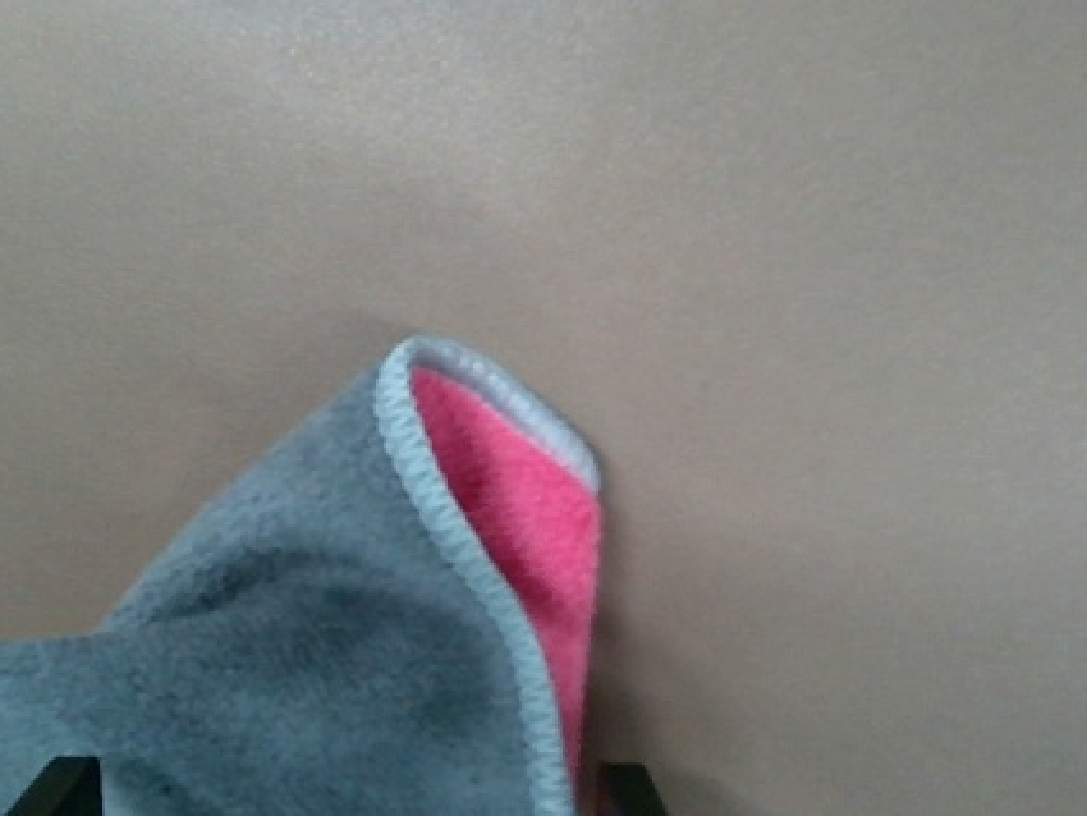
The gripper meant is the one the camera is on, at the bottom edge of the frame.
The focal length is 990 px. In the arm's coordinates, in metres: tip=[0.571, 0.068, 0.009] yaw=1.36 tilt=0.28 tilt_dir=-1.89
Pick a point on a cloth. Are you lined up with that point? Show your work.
Cloth: pixel (318, 740)
Going straight down, the gripper lands at: (357, 794)
Error right in the picture ≈ -0.003 m
Error up in the picture ≈ 0.012 m
Picture right, in the arm's axes = (cos(yaw), sin(yaw)) = (cos(1.36), sin(1.36)) = (0.209, 0.978)
Picture up, in the arm's axes = (-sin(yaw), cos(yaw)) = (-0.978, 0.209)
Move = error right · picture right + error up · picture up = -0.003 · (0.209, 0.978) + 0.012 · (-0.978, 0.209) = (-0.012, 0.000) m
Goal = tip + move = (0.571, 0.068) + (-0.012, 0.000) = (0.559, 0.068) m
Length of the move = √((-0.012)² + 0.000²) = 0.012 m
Lined up (within 0.02 m)? 0.012 < 0.02, so yes
